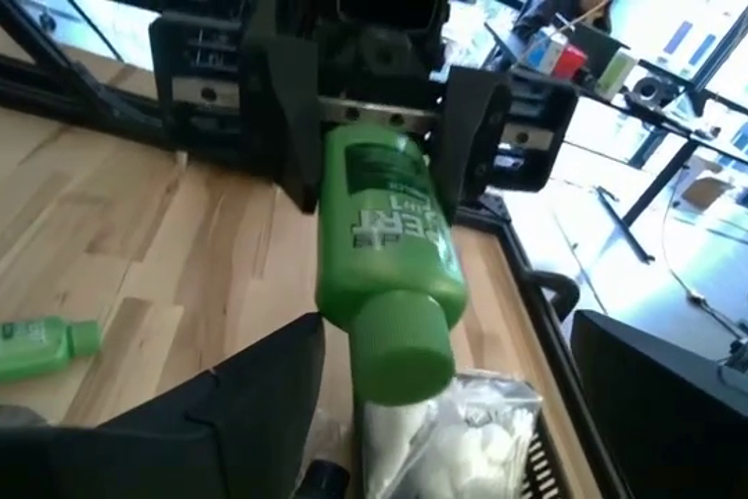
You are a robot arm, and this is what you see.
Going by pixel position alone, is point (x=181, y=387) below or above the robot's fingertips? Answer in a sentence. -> In the picture, point (x=181, y=387) is below the robot's fingertips.
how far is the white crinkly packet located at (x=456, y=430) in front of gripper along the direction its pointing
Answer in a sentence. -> In the gripper's forward direction, the gap from the tips to the white crinkly packet located at (x=456, y=430) measures 0.146 m.
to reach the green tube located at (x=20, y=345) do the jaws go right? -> Nope.
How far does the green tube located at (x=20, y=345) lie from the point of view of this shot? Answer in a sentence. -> Seen from the camera, the green tube located at (x=20, y=345) lies at a depth of 0.273 m.
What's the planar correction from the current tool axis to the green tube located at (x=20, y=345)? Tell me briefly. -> The gripper should go 0.253 m left and 0.095 m down.
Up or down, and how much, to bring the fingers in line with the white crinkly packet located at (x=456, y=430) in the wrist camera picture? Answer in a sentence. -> From the hand camera's perspective, the white crinkly packet located at (x=456, y=430) is offset from the gripper centerline by 0.166 m down.
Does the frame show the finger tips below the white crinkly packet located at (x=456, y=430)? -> Nope.
